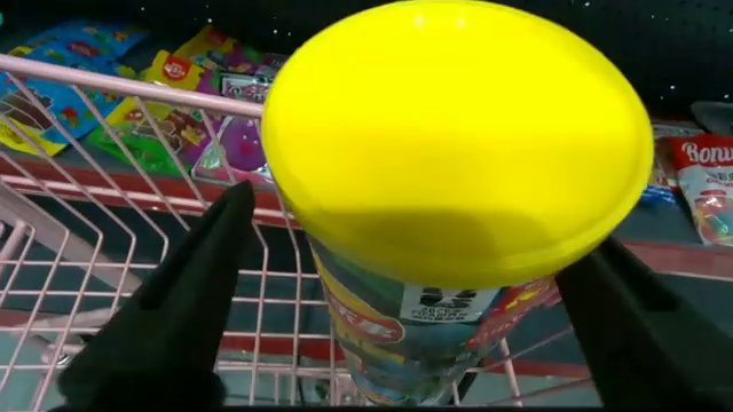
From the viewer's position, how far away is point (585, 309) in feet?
0.30

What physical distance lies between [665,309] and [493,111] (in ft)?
0.18

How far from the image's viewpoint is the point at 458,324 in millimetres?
75

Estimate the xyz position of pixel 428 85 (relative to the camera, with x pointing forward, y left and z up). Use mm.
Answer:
(68, -11, 23)

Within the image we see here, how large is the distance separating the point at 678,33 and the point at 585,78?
65.3 cm

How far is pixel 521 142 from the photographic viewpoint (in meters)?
0.06

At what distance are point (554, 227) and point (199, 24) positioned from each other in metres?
0.60

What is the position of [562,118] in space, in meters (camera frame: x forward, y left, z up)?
(0.064, -0.034, 0.016)

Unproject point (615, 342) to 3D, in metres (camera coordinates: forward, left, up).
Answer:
(0.079, -0.053, -0.029)

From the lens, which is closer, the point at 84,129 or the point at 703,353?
the point at 703,353

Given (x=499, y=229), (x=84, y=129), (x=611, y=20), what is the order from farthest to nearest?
(x=611, y=20)
(x=84, y=129)
(x=499, y=229)

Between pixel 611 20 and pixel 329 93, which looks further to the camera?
pixel 611 20

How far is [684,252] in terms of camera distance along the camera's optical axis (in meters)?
0.45

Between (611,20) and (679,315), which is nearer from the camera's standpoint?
(679,315)

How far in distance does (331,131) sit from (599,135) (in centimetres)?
4.6

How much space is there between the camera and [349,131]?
6.3 centimetres

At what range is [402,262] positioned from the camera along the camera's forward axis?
0.179ft

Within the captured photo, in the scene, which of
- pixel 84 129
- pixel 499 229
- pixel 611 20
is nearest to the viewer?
pixel 499 229

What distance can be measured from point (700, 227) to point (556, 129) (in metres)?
0.55

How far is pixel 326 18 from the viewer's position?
0.52 metres

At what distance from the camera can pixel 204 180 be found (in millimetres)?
393

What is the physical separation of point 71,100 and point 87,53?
0.284 ft

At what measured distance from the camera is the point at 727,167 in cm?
47.9
